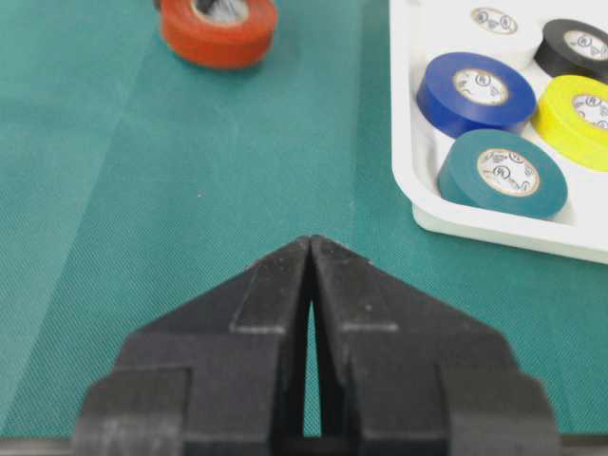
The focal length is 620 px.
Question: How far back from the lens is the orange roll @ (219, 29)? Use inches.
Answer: It's roughly 14.8 inches from the lens.

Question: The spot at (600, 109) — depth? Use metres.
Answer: About 0.398 metres from the camera.

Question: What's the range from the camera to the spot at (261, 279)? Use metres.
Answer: That's 0.111 metres.

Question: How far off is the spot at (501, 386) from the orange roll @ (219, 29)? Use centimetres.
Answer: 34.0 centimetres or so.

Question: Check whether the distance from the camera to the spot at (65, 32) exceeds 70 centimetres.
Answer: Nope

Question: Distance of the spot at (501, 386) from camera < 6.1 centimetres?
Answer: Nope

